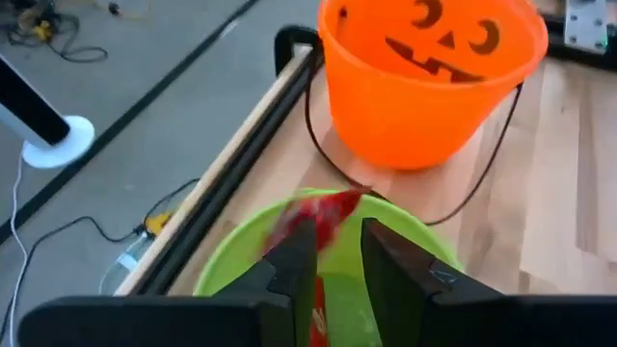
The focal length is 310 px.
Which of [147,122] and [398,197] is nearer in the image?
[398,197]

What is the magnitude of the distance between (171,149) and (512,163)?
4.485 ft

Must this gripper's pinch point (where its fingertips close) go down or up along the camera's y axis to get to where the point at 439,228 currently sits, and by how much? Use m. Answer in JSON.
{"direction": "down", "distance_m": 0.031}

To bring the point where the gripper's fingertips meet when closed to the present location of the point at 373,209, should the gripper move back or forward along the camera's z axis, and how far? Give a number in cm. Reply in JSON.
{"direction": "forward", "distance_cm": 7.9}

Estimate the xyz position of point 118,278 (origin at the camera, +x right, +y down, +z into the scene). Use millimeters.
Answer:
(-685, 360, 1097)

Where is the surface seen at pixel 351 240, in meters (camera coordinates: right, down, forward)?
(0.028, 0.045, 0.221)

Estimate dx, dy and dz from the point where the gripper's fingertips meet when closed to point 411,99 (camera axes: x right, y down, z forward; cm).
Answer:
(6.1, -7.4, 11.2)

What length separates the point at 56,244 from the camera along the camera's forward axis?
3.850 feet

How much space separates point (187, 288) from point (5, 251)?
1.387 m

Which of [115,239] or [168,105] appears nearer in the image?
[115,239]

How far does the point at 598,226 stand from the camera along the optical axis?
0.974ft

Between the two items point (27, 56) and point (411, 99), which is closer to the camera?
point (411, 99)

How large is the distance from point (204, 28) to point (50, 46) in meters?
0.906

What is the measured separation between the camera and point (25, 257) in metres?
1.148

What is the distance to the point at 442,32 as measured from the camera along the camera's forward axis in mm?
333

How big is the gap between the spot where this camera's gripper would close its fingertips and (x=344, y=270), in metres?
0.160

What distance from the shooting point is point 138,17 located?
77.76 inches

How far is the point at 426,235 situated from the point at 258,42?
6.086 feet

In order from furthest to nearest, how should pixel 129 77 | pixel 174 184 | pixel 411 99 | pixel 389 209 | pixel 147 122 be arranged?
pixel 129 77, pixel 147 122, pixel 174 184, pixel 411 99, pixel 389 209

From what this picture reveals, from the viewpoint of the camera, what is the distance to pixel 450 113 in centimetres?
23.3

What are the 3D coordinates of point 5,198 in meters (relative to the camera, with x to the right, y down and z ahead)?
(-1.271, 0.089, 1.285)

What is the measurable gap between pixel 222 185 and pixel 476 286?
0.281m

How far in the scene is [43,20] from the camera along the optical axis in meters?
1.924

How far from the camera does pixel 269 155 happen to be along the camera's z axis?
1.125ft

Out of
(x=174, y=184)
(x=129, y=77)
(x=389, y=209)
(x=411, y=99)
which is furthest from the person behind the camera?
(x=129, y=77)

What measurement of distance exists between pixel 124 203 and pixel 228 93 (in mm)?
712

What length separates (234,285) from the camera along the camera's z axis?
6.2 cm
